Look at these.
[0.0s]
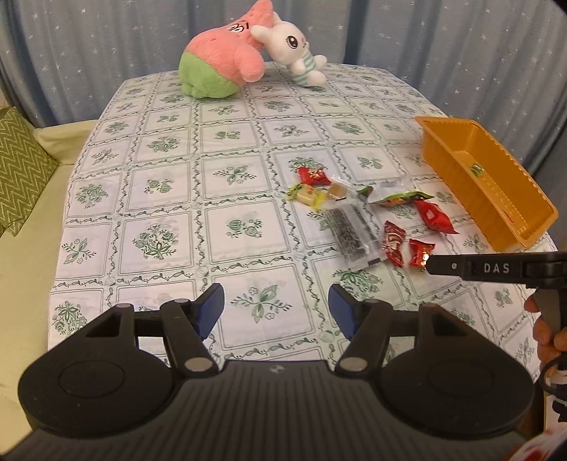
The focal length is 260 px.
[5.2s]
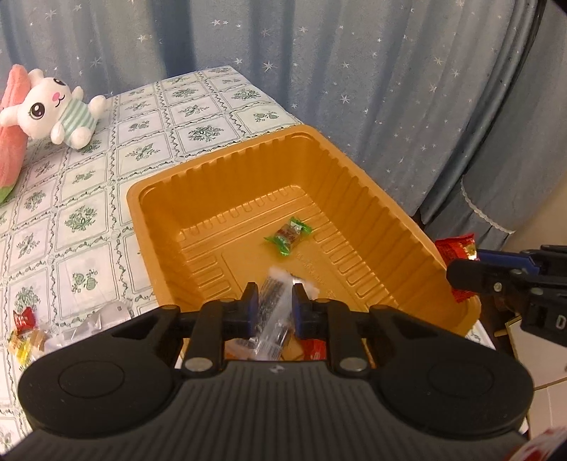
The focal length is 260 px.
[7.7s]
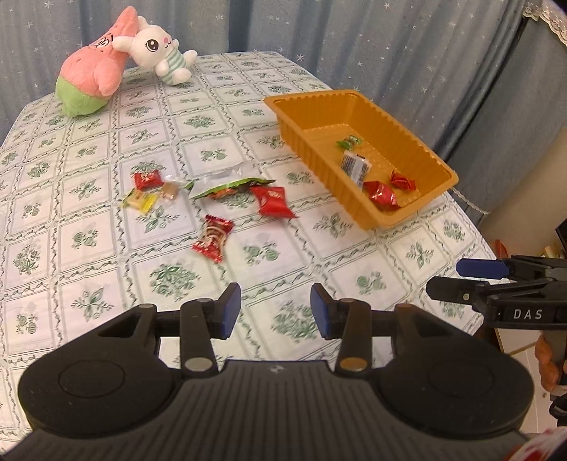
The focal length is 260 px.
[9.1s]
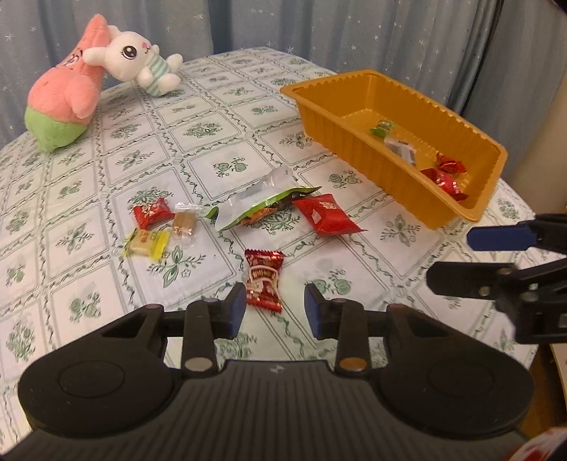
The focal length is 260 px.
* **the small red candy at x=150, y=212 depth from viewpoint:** 23.8 centimetres
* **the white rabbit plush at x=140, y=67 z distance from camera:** 35.5 centimetres
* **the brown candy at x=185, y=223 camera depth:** 23.8 centimetres
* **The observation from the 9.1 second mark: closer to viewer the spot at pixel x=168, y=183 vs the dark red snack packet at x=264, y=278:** The dark red snack packet at x=264, y=278
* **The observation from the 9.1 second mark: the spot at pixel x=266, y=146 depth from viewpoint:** 32.6 centimetres
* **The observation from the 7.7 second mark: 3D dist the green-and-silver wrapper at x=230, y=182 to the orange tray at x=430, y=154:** 32.1 centimetres
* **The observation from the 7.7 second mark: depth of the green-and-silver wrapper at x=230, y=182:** 31.9 centimetres
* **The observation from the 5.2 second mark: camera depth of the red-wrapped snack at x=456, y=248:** 14.5 centimetres
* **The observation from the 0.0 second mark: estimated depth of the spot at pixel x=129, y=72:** 71.3 centimetres
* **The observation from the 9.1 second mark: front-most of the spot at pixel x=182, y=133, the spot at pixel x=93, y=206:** The spot at pixel x=93, y=206
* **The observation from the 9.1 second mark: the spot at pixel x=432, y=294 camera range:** 20.8 centimetres
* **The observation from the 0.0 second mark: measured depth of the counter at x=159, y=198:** 30.7 centimetres
